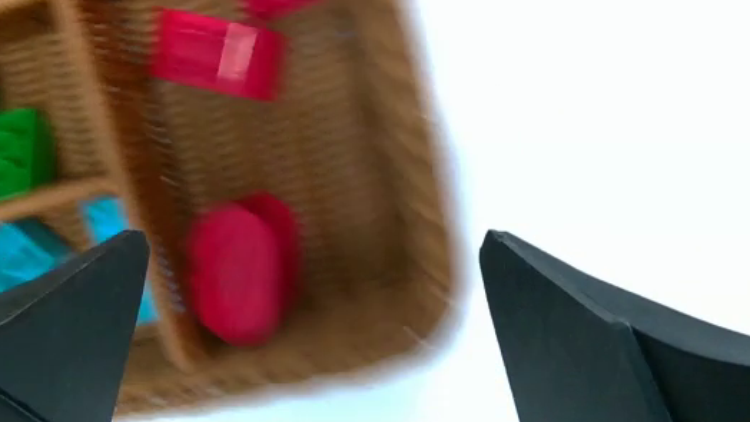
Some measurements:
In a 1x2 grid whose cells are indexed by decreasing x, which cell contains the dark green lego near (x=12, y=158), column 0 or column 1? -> column 1
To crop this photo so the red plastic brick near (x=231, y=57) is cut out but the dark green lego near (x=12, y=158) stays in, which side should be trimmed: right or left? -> right
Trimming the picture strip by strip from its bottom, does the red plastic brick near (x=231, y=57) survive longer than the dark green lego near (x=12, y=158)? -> yes
